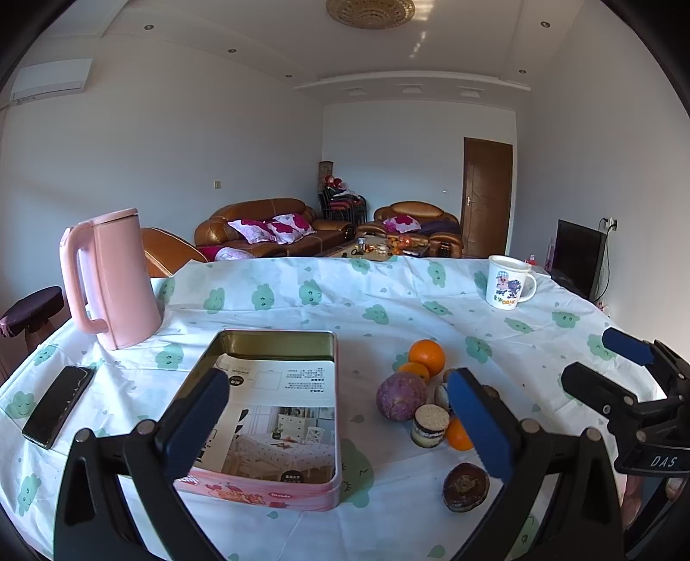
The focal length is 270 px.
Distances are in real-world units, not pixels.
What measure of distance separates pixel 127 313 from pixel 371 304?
433 mm

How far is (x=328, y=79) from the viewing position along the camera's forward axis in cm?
308.6

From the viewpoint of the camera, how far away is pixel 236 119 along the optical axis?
2.598m

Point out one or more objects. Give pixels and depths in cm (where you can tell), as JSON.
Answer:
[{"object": "pink tin box", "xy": [276, 483], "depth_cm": 13.1}, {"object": "pink kettle", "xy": [110, 276]}, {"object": "black phone", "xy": [58, 406]}, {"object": "purple round fruit", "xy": [401, 396], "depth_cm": 21.8}]

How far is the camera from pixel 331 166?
4571 mm

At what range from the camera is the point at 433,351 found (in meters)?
0.287

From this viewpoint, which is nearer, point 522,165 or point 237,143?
point 237,143

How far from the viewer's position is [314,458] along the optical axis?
0.196 meters

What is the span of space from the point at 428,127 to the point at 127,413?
4931 mm

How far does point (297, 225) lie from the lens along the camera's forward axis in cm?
318.4

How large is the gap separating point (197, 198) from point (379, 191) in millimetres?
3089

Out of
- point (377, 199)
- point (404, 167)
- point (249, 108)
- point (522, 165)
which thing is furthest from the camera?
point (377, 199)

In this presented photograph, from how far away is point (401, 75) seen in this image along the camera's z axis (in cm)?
273.1

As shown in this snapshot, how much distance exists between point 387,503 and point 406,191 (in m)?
4.645

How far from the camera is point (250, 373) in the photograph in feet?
0.990

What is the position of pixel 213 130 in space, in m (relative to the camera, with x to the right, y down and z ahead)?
(-1.427, -1.892, 2.352)

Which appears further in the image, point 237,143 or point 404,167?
point 404,167

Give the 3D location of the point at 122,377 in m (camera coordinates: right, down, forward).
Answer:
(-0.289, 0.110, 0.252)
